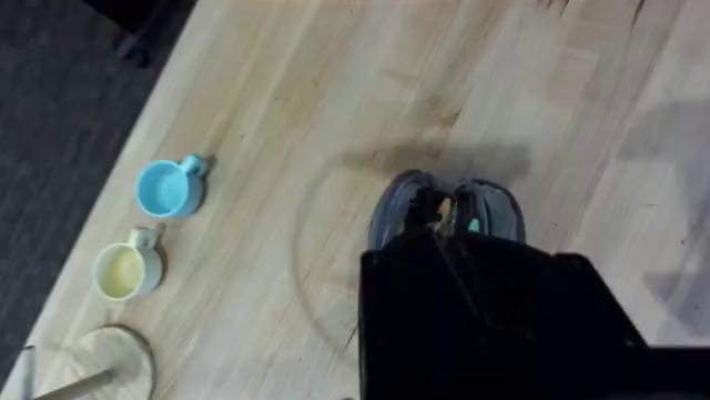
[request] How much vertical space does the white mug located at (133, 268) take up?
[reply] About 42 mm.
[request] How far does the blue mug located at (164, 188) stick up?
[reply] About 42 mm.
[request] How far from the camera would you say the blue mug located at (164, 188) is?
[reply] About 418 mm.
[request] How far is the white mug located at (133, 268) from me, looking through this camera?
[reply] About 417 mm.
